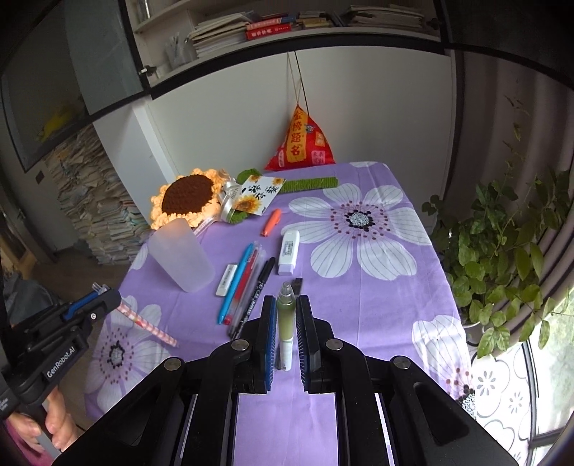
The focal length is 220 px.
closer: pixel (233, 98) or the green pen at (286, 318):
the green pen at (286, 318)
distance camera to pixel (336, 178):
43.4 cm
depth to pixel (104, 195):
87.6 cm
